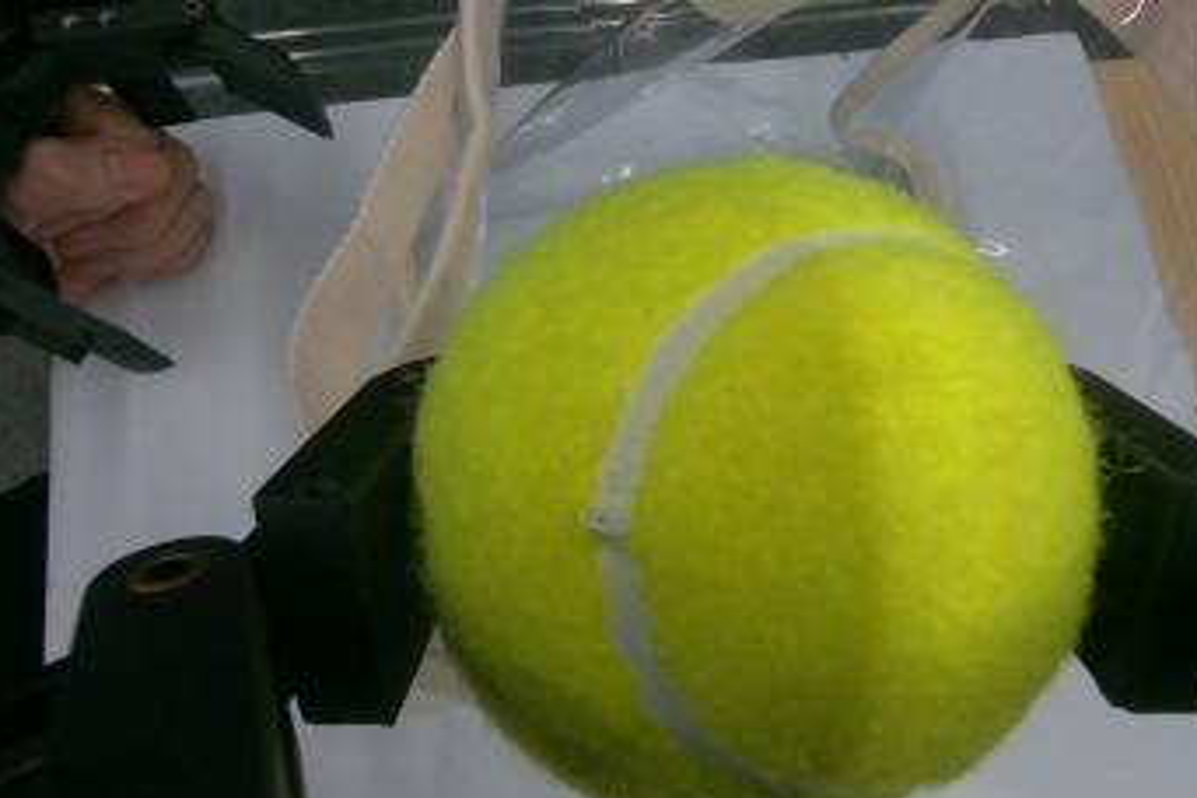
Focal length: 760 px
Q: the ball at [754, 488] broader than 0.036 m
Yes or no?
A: yes
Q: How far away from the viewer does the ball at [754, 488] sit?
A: 2.4 in
